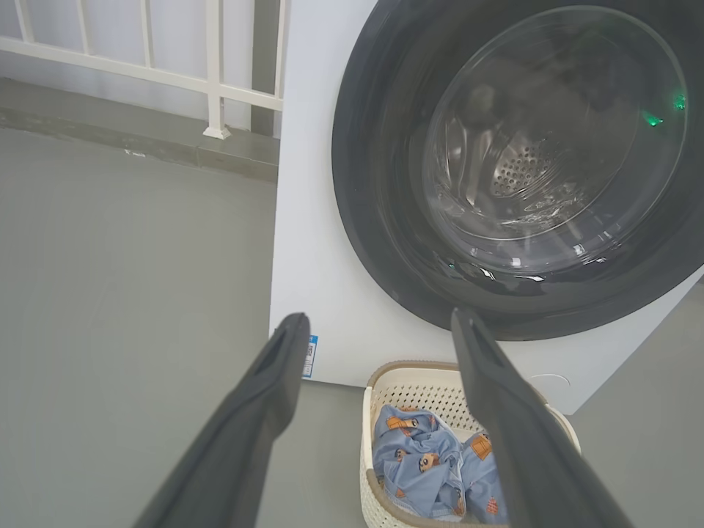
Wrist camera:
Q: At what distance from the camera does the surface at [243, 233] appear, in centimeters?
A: 91.3
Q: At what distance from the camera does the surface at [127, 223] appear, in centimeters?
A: 86.3
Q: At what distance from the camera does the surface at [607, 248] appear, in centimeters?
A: 43.9
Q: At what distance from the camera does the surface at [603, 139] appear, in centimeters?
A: 39.1
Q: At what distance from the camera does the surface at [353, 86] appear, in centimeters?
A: 31.9
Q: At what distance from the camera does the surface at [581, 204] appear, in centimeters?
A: 44.4
